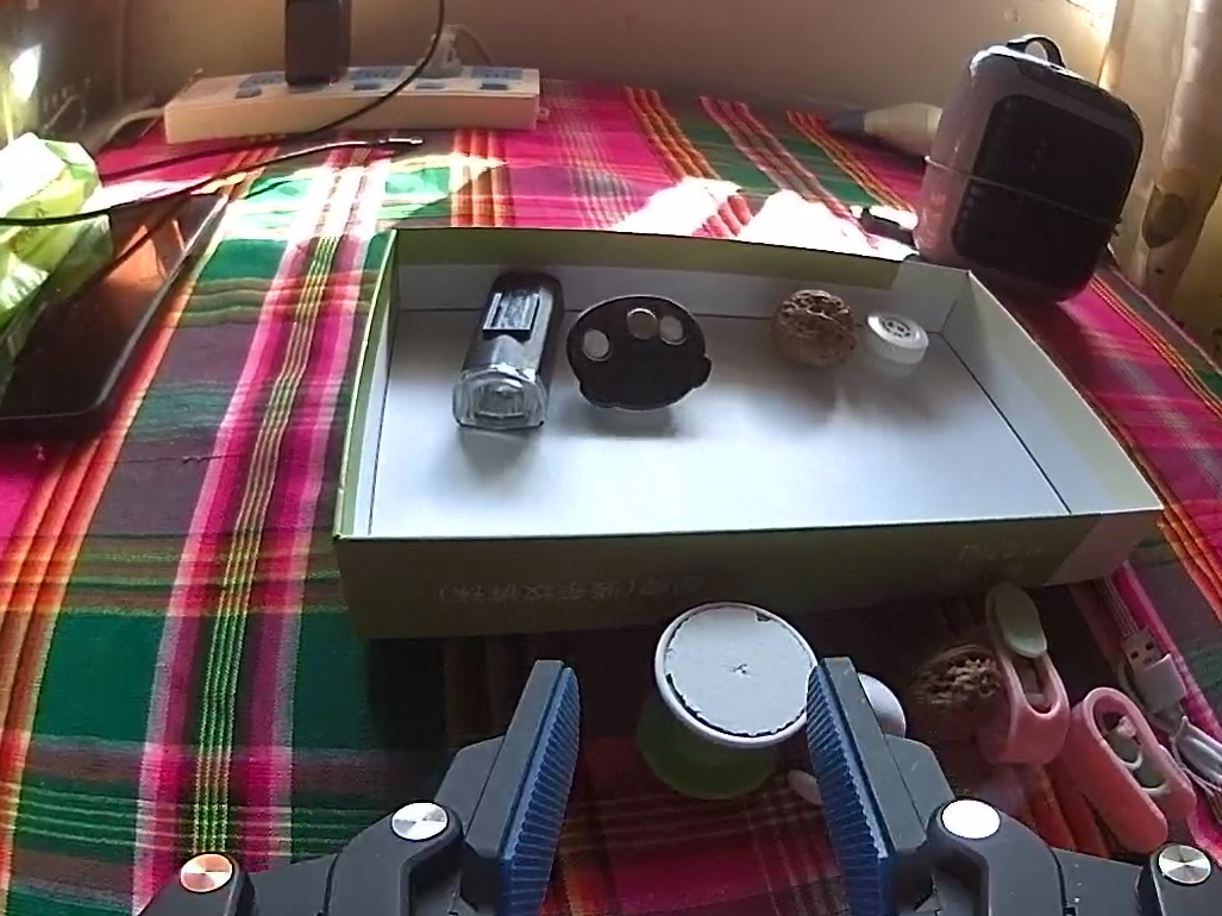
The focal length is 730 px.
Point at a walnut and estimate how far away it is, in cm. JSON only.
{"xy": [813, 326], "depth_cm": 26.0}
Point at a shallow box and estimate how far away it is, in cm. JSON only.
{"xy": [787, 487], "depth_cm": 22.8}
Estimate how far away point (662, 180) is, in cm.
39.4
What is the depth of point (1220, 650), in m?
0.219
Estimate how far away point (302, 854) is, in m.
0.124
